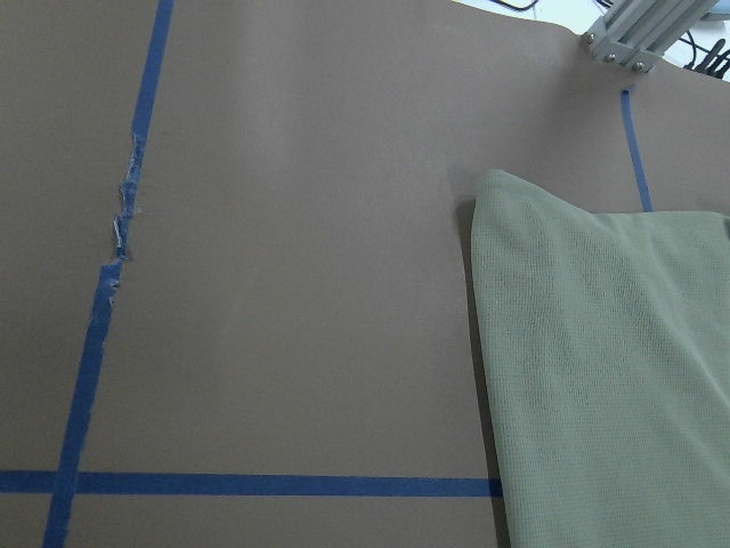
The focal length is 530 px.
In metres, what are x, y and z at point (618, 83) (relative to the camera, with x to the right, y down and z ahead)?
(0.237, -0.181, 0.497)

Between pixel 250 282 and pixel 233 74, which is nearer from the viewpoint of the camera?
pixel 250 282

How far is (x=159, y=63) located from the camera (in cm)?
35.6

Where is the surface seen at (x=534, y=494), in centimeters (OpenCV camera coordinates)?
(9.9, 12.8, 31.2)

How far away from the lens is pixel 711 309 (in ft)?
1.37

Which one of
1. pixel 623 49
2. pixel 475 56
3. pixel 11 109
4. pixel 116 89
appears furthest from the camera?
pixel 623 49

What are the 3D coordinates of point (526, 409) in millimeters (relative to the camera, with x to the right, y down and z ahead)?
(101, 83, 333)

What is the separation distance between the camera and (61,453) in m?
0.26

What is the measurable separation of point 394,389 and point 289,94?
21.9cm

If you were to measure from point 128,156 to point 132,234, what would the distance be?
53 millimetres

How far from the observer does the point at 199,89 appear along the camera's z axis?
14.09 inches

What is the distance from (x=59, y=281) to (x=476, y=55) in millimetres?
364

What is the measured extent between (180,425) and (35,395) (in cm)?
7.1

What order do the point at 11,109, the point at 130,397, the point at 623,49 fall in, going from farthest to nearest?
1. the point at 623,49
2. the point at 11,109
3. the point at 130,397

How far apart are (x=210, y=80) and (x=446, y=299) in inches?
8.64

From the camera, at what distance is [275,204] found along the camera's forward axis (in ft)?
1.12

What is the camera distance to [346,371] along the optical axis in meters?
0.31

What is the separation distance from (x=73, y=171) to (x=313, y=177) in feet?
0.47

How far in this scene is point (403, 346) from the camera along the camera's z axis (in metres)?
0.33

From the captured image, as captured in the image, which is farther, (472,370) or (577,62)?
(577,62)

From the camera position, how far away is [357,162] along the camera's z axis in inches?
14.72

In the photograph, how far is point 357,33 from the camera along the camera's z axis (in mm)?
422

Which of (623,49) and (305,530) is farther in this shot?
(623,49)
